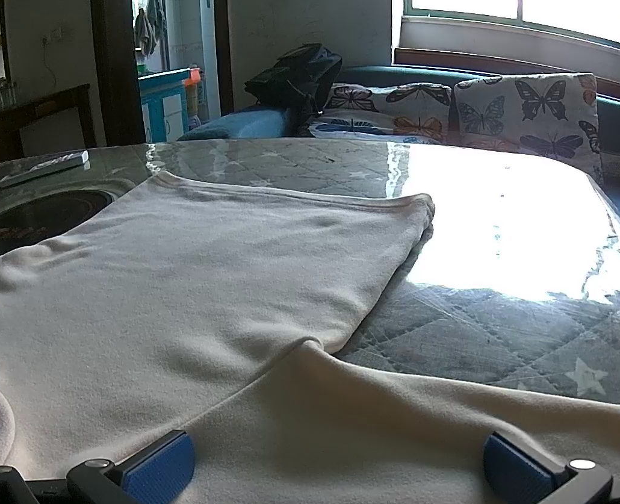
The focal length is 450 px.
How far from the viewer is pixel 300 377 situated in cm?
17.0

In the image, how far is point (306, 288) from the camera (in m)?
0.25

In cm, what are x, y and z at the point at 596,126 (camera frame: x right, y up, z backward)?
(115.6, 57.4, -152.9)

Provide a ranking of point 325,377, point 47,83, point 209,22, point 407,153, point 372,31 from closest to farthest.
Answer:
point 325,377 < point 407,153 < point 372,31 < point 47,83 < point 209,22

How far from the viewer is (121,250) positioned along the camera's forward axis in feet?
1.03

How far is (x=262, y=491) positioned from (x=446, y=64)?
229.5 cm

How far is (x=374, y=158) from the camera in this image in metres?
0.53

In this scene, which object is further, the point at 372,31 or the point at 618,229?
the point at 372,31

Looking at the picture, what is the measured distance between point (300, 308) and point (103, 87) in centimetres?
257.3

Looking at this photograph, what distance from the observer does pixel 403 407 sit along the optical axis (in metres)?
0.15

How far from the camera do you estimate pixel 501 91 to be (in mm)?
1613

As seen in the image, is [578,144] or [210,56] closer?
[578,144]

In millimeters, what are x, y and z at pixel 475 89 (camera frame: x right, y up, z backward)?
(649, 685, -1655)

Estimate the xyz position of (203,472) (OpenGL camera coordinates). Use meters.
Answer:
(-0.039, -0.076, -0.140)

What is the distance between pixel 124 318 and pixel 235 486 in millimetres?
129

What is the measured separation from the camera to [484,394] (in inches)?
6.26

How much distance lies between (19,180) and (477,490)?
0.74 m

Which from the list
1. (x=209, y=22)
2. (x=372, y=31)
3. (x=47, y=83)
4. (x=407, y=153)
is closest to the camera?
(x=407, y=153)

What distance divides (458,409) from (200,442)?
0.10 m

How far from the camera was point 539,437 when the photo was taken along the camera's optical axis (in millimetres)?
144

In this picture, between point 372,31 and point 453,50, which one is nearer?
point 372,31

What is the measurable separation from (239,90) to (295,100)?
47.8 cm

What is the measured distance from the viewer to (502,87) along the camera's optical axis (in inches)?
63.40
